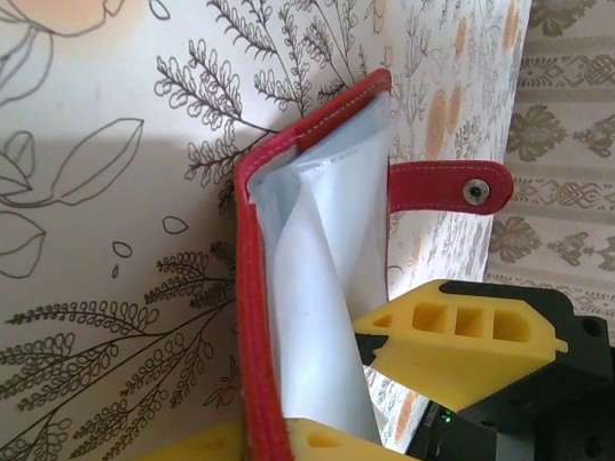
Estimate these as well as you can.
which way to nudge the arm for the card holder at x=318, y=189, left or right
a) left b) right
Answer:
b) right
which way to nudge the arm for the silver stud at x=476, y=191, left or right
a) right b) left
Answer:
a) right
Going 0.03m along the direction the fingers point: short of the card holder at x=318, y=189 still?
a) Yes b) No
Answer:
a) Yes
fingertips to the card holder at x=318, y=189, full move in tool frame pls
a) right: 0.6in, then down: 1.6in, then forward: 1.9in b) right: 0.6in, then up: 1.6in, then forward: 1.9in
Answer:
b) right: 0.6in, then up: 1.6in, then forward: 1.9in
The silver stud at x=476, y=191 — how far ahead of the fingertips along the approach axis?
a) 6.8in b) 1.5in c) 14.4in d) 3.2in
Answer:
d) 3.2in
